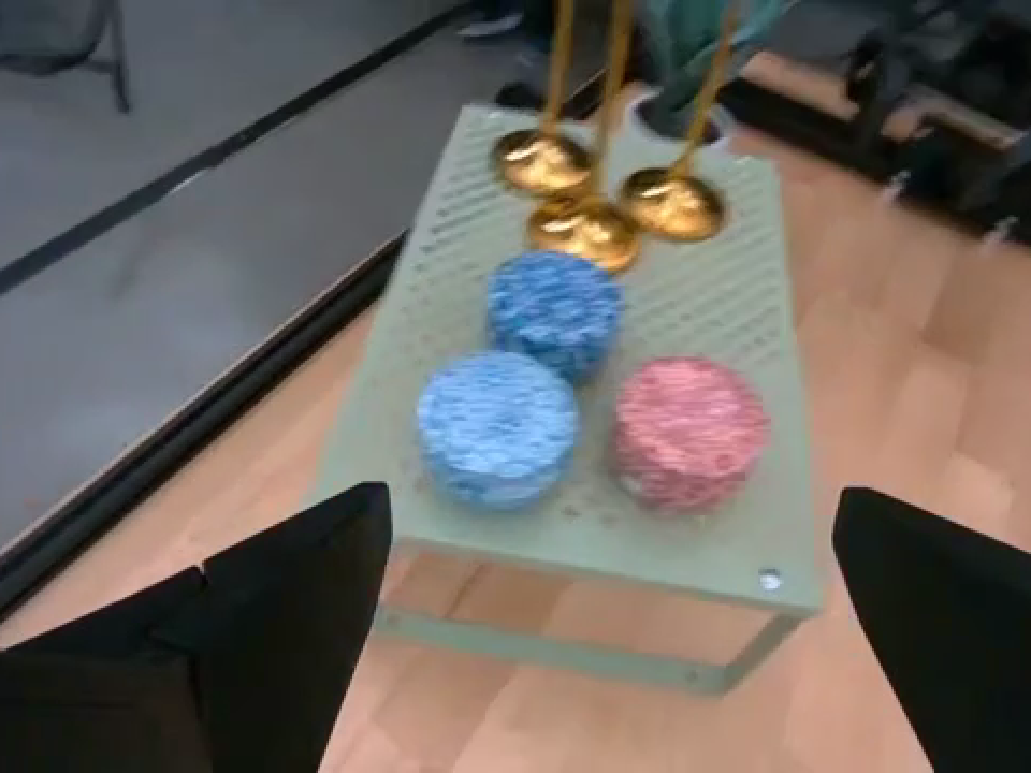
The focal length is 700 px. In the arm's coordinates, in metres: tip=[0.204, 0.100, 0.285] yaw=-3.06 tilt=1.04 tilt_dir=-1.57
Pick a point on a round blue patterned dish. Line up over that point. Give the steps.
Round blue patterned dish: pixel (499, 406)
Spot straight below the gripper: below the image
Offset right in the image ≈ -0.012 m
Offset up in the image ≈ 0.118 m
Image right, in the arm's axes = (cos(yaw), sin(yaw)) = (cos(-3.06), sin(-3.06)) = (-0.997, -0.082)
Image up, in the arm's axes = (-sin(yaw), cos(yaw)) = (0.082, -0.997)
Move = offset right × image right + offset up × image up = -0.012 × (-0.997, -0.082) + 0.118 × (0.082, -0.997) = (0.022, -0.117) m
Goal = tip + move = (0.204, 0.100) + (0.022, -0.117) = (0.226, -0.017) m
Length of the move = √(0.022² + (-0.117)²) = 0.119 m
Lined up already (within 0.02 m)? 0.119 ≥ 0.02, so no
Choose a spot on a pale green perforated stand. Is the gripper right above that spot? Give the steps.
Pale green perforated stand: pixel (707, 293)
Spot straight below the gripper: below the image
Offset right in the image ≈ 0.104 m
Offset up in the image ≈ 0.241 m
Image right, in the arm's axes = (cos(yaw), sin(yaw)) = (cos(-3.06), sin(-3.06)) = (-0.997, -0.082)
Image up, in the arm's axes = (-sin(yaw), cos(yaw)) = (0.082, -0.997)
Move = offset right × image right + offset up × image up = 0.104 × (-0.997, -0.082) + 0.241 × (0.082, -0.997) = (-0.084, -0.249) m
Goal = tip + move = (0.204, 0.100) + (-0.084, -0.249) = (0.120, -0.149) m
Length of the move = √((-0.084)² + (-0.249)²) = 0.263 m
Lined up (within 0.02 m)? 0.263 ≥ 0.02, so no
